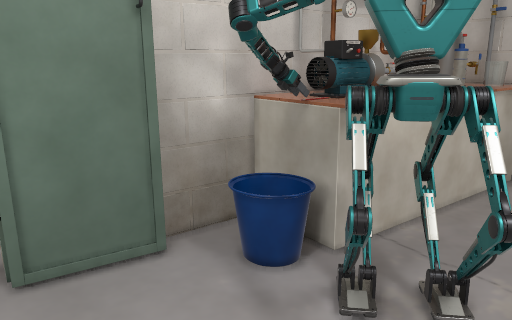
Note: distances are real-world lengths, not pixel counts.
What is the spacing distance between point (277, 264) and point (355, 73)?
906mm

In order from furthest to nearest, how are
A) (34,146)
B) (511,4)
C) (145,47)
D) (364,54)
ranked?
(511,4), (364,54), (145,47), (34,146)

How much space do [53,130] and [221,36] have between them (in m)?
0.810

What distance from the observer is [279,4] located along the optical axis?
1.207m

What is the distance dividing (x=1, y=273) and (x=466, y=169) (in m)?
2.244

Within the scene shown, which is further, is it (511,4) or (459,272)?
(511,4)

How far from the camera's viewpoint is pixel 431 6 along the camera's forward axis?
2712 mm

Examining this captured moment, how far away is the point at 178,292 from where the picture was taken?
1405mm

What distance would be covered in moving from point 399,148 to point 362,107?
75.2cm

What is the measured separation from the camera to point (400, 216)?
1.947 m

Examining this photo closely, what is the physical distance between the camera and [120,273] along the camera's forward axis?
1533 mm

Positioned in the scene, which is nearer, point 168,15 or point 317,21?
point 168,15

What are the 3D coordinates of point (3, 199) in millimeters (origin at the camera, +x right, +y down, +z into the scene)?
(-821, 128, 1348)

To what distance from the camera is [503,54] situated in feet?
8.455

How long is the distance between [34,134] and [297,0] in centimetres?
94.7

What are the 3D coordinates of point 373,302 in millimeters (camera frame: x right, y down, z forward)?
(368, 446, 1297)

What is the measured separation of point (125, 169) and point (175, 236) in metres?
0.447

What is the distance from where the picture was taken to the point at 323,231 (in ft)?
5.685

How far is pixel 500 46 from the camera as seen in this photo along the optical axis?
2.586 metres

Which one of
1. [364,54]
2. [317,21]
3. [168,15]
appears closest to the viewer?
[168,15]

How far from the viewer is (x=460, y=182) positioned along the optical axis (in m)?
2.244

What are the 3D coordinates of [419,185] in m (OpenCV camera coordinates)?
(0.562, 0.088, 1.425)

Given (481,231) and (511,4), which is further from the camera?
(511,4)
